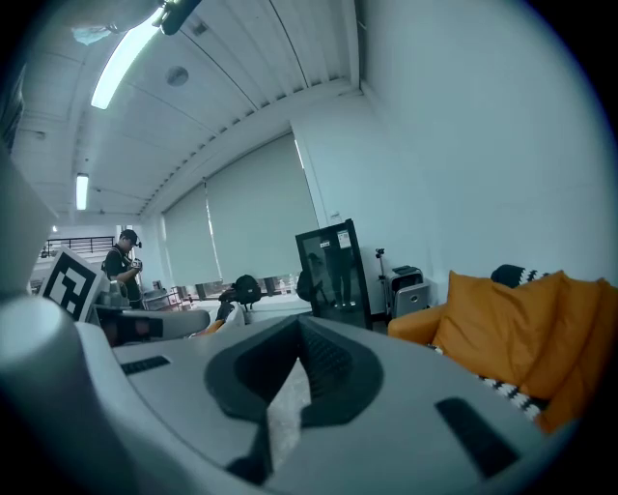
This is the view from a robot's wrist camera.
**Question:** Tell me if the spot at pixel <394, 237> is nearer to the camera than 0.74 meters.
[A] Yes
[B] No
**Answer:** B

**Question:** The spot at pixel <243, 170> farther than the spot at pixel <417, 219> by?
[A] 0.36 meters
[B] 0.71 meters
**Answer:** B

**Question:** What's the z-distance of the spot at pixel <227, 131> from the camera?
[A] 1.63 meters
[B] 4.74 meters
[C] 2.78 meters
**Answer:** A

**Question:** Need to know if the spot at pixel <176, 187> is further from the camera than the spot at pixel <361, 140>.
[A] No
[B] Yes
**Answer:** B

